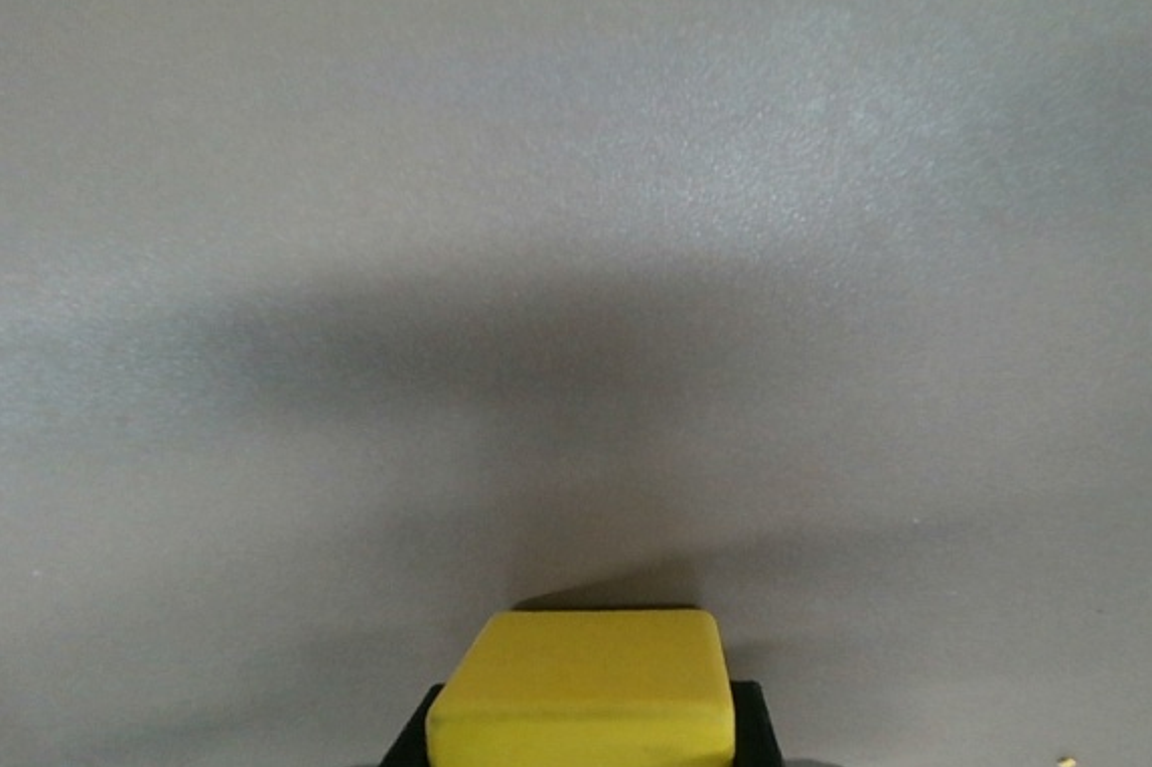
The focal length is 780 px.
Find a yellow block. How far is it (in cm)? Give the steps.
Pixel: (581, 733)
Edge pixels: (432, 762), (730, 762)
Size in the image = 730 - 432 = 298 px
Actual size: about 4.7 cm
Depth = focal length * actual size / size in the image = 780 * 4.7 / 298 = 12.3 cm
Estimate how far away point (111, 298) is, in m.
0.153
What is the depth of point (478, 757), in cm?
12.1
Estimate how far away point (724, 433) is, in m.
0.160
